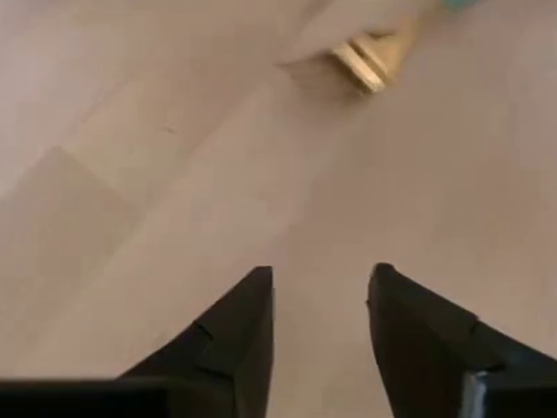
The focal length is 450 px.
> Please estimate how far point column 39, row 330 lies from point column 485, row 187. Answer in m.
0.19
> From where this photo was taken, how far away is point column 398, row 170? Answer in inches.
7
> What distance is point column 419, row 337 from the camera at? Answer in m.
0.07
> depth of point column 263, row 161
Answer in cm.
18
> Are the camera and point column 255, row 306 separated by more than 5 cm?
Yes.
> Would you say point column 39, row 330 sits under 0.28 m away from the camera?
Yes.
